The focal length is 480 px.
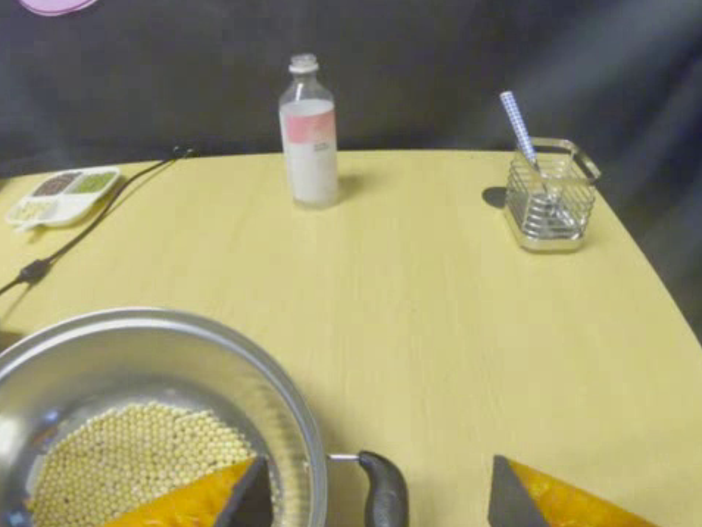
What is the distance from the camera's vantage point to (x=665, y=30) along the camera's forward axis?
47.7 cm

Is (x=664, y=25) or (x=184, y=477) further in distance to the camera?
(x=664, y=25)

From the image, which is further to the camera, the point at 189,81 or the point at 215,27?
the point at 189,81

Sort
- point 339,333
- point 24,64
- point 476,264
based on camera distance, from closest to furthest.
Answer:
point 339,333 < point 476,264 < point 24,64

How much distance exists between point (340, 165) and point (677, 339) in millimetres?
500

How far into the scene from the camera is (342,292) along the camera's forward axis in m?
0.440

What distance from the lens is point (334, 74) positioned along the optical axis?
61.4 centimetres

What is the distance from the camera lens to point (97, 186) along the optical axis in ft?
2.044

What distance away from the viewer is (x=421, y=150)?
702mm

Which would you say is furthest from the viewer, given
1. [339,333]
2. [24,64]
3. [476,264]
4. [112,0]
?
[24,64]

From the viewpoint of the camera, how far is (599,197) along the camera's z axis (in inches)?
22.12

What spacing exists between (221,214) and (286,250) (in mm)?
128

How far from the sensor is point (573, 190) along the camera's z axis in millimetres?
437

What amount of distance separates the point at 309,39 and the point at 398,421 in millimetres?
543

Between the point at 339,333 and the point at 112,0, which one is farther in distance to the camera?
the point at 112,0

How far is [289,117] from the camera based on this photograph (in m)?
0.499

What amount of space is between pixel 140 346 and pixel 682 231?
2.941ft

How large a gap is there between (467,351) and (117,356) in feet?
0.895

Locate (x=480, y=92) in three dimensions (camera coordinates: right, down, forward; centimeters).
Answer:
(17.9, -27.8, 61.7)

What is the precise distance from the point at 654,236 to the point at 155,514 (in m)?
0.924

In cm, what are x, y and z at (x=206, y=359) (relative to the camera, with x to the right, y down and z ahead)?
(-9.7, 7.2, 30.2)

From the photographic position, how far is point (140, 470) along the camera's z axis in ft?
0.944

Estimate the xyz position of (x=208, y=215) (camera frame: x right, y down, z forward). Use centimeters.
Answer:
(-17.9, -6.8, 57.2)
